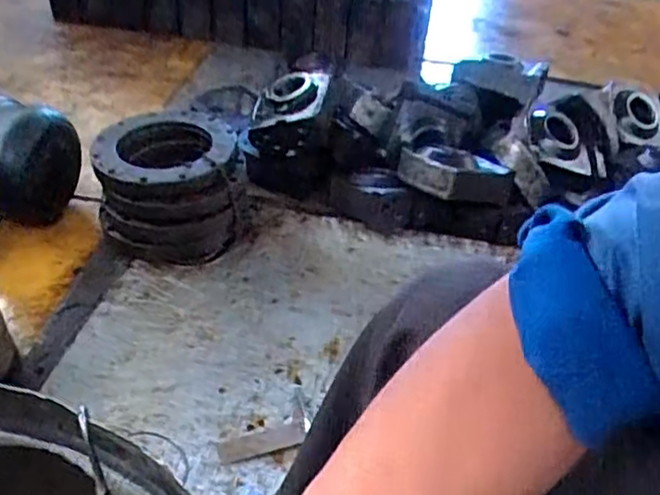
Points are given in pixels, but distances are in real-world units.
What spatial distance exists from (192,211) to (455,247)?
532 millimetres

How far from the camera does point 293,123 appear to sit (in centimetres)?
140.5

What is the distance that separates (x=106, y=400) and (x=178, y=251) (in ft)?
1.018

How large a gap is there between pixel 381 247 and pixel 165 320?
1.478 ft

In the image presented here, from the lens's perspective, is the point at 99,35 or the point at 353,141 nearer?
the point at 353,141

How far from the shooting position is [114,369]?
3.237 feet

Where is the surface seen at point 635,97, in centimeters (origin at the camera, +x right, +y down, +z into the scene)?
(94.1, -46.3, 200.4)

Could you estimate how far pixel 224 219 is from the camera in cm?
120.0

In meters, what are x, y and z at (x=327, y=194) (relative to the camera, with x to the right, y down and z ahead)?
(-0.005, -0.115, 1.411)

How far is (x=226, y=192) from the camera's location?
119.3 cm

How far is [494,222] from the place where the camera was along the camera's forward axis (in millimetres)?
1467

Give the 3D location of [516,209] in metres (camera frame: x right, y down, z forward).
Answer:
(0.423, -0.087, 1.478)

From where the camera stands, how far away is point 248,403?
990mm

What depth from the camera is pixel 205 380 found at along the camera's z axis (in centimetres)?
100.5

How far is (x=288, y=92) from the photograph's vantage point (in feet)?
4.573

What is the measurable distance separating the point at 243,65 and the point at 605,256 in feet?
5.669

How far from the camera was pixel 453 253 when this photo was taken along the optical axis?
1326mm

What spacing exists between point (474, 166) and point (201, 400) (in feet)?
2.478

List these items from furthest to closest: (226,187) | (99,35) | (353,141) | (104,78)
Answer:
(99,35) > (104,78) > (353,141) > (226,187)

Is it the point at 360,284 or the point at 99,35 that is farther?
the point at 99,35

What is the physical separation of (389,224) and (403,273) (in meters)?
0.106

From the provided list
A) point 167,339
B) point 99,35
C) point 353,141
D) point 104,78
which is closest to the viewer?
point 167,339

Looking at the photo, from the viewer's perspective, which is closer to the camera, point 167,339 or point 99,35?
point 167,339
